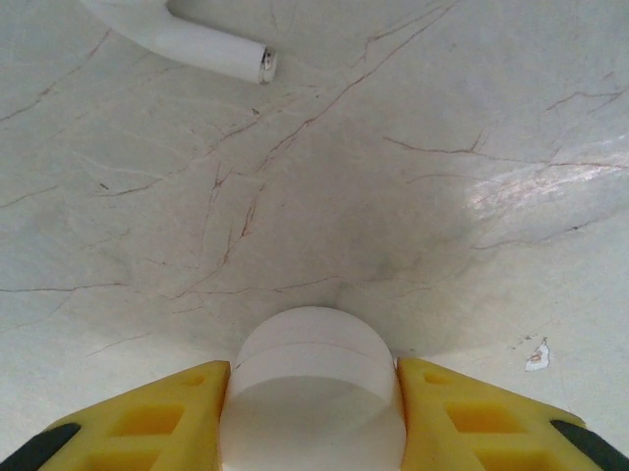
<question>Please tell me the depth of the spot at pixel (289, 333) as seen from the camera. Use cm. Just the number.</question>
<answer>8.0</answer>
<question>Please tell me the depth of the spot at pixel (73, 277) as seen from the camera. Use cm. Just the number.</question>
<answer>9.5</answer>
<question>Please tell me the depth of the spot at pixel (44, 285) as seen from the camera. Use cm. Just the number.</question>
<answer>9.7</answer>
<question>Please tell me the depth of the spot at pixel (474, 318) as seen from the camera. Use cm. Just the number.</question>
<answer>9.2</answer>
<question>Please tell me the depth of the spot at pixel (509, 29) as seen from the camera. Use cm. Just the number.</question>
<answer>6.1</answer>
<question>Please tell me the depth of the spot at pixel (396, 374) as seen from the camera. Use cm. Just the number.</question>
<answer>8.5</answer>
